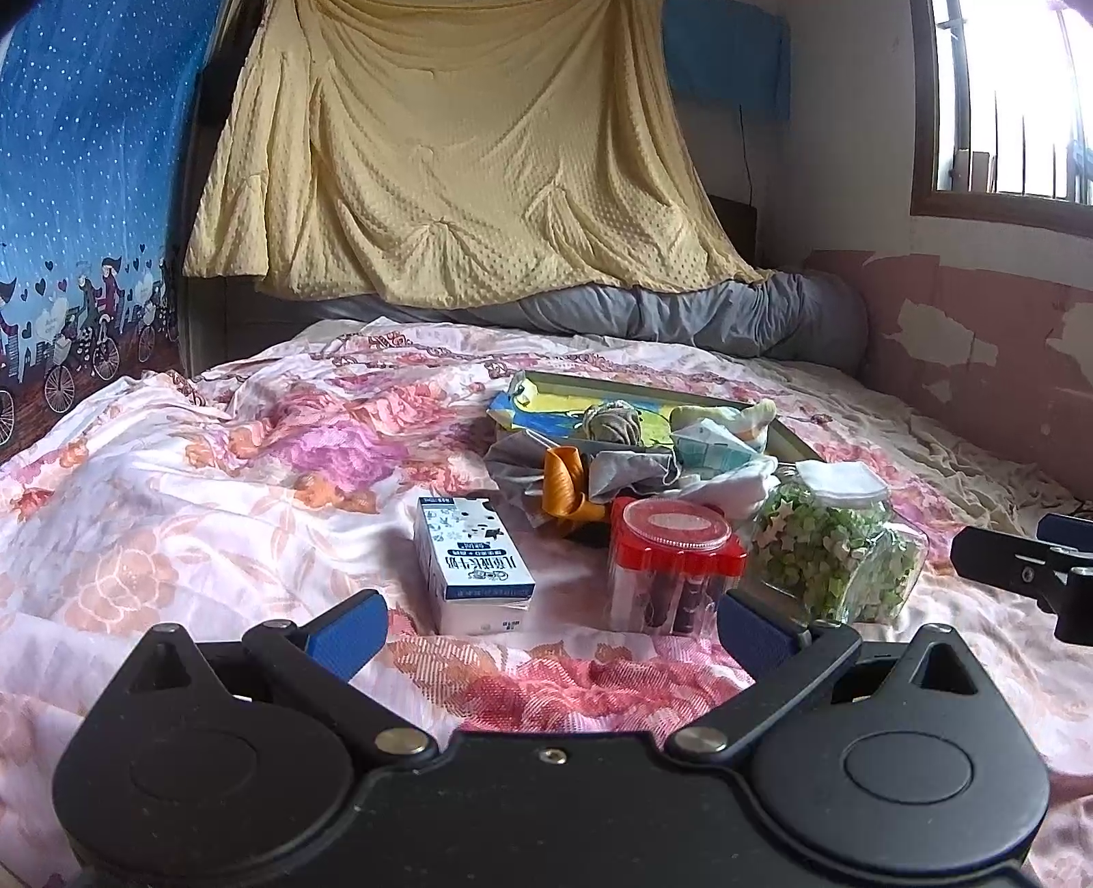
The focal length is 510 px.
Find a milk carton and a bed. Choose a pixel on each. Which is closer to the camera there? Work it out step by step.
Milk carton: pixel (472, 567), depth: about 28.8 cm
Bed: pixel (205, 492), depth: about 25.8 cm
Compare the depths: 25.8 < 28.8
Closer to the camera: bed
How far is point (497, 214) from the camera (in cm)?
133.2
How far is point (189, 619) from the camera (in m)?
0.180
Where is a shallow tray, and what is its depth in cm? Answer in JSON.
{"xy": [793, 438], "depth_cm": 59.3}
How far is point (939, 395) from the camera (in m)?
1.031
